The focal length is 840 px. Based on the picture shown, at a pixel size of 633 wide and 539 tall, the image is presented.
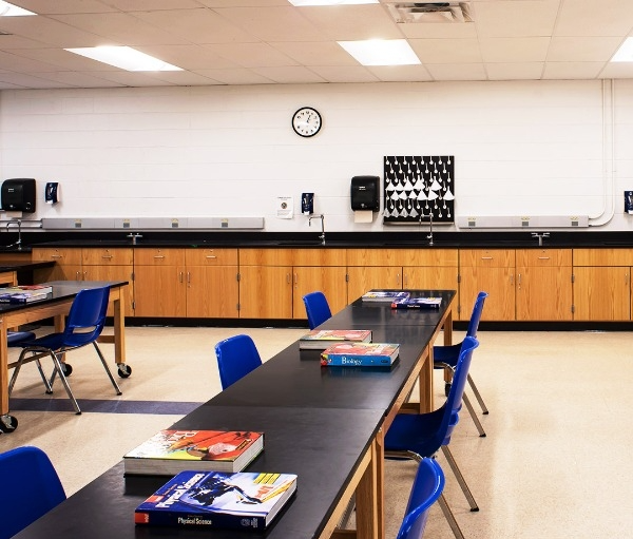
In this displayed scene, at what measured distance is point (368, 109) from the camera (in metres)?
9.41

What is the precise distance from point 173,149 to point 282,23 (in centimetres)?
371

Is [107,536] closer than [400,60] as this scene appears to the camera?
Yes

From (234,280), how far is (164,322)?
3.29 ft

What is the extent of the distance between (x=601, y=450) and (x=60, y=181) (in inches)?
289

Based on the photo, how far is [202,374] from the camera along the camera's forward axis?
22.5ft

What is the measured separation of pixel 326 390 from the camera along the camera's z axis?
9.45 ft

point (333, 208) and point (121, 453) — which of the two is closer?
point (121, 453)

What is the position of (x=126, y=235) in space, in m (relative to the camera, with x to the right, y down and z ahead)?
(-2.25, -0.40, 9.91)

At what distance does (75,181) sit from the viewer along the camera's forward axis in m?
9.98

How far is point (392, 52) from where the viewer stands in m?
7.76

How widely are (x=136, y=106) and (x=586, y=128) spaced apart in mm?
5066

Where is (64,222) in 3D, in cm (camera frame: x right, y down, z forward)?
(-299, -56, 999)

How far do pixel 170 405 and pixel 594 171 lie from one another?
557 centimetres

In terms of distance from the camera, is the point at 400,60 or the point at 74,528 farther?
the point at 400,60

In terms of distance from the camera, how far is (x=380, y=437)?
251 centimetres

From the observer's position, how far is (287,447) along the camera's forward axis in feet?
7.24

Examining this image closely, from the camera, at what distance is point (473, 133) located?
30.4ft

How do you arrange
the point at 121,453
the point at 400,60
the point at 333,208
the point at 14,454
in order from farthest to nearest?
1. the point at 333,208
2. the point at 400,60
3. the point at 121,453
4. the point at 14,454

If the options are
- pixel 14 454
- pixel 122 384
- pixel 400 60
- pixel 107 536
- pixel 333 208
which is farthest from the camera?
pixel 333 208

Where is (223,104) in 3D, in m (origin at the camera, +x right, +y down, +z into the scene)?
(-1.07, -1.88, 9.62)

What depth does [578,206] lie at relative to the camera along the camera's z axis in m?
9.12

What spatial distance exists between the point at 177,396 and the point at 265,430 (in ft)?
12.6
